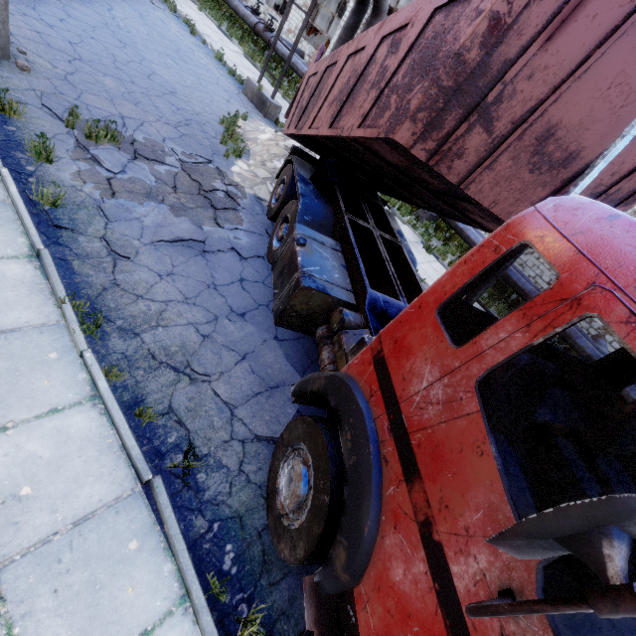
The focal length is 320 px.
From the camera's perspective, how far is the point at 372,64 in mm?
4066

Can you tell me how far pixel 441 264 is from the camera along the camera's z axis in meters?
12.5

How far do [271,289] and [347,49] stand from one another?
4.05 meters

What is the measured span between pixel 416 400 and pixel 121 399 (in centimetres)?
303

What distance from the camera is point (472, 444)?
1.61 meters

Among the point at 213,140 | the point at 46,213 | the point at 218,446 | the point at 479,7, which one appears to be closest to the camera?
the point at 479,7

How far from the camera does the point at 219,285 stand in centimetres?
517

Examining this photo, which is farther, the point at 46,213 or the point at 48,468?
the point at 46,213

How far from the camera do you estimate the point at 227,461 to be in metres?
3.53

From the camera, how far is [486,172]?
338 centimetres

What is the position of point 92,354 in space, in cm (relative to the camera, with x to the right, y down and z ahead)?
(-236, 38, 334)

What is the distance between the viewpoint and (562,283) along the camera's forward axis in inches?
58.3

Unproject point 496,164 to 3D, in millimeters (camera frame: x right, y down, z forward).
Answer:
(1860, -1601, 3316)

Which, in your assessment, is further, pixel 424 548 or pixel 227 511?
pixel 227 511

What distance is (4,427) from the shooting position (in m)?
2.72

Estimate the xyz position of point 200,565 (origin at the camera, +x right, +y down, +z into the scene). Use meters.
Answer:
(-1.05, 2.22, 2.85)

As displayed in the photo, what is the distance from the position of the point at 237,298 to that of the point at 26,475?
324 cm

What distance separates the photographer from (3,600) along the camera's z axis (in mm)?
2172

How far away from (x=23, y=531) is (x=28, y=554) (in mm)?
169

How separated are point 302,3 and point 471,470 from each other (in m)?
29.5

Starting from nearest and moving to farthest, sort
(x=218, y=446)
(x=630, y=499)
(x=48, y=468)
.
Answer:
(x=630, y=499) < (x=48, y=468) < (x=218, y=446)

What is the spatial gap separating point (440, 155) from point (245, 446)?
3806mm

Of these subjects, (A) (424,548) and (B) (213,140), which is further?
(B) (213,140)
